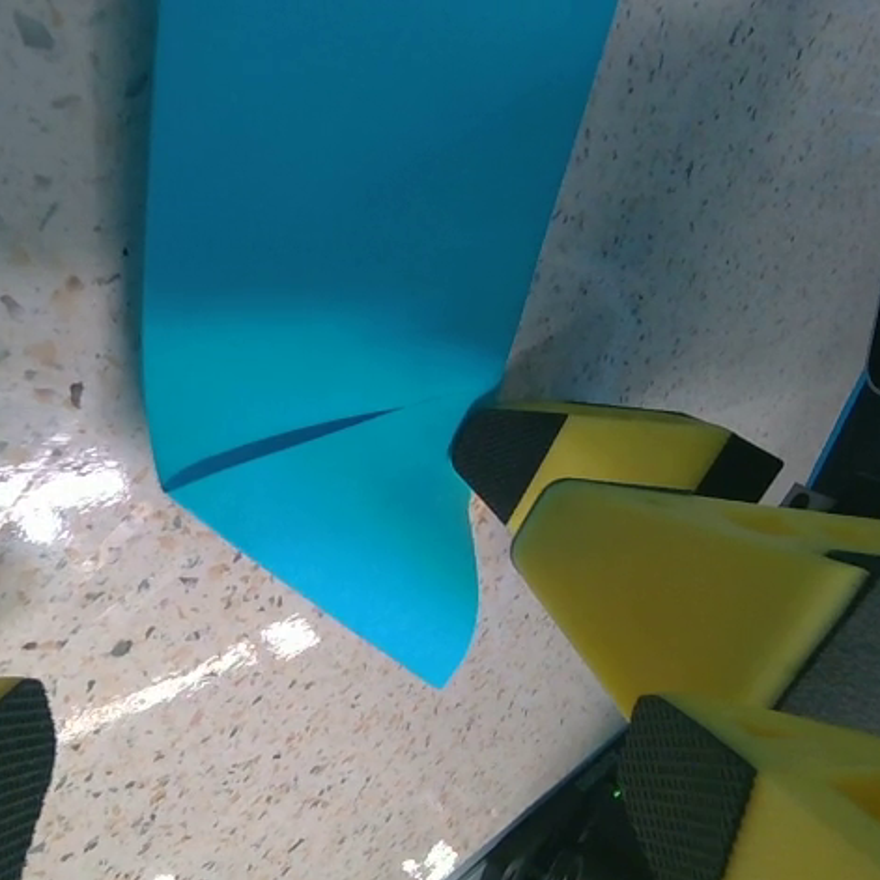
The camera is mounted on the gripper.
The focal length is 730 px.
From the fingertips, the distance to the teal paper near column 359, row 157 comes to 8.1 cm.
